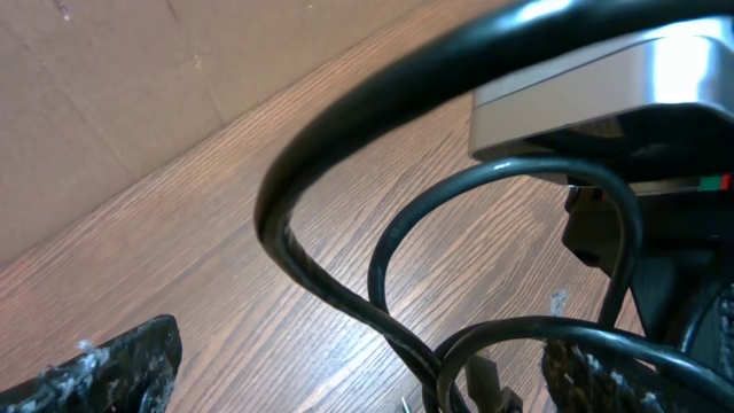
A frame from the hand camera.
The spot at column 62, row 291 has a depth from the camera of 436 millimetres.
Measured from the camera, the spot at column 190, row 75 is 483 millimetres away.
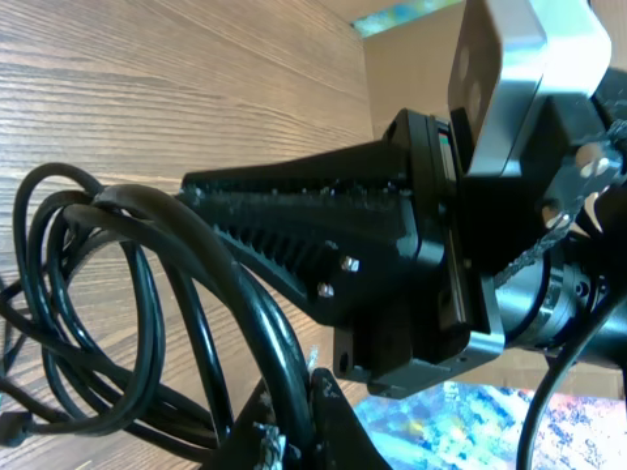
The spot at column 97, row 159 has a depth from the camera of 430 millimetres.
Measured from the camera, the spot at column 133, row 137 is 469 millimetres away.
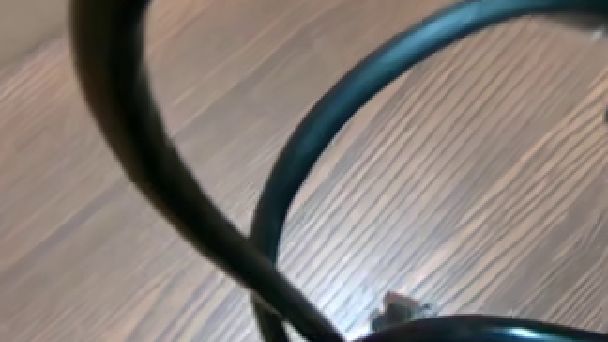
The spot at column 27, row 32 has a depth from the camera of 545 millimetres.
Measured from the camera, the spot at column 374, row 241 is 446 millimetres away.
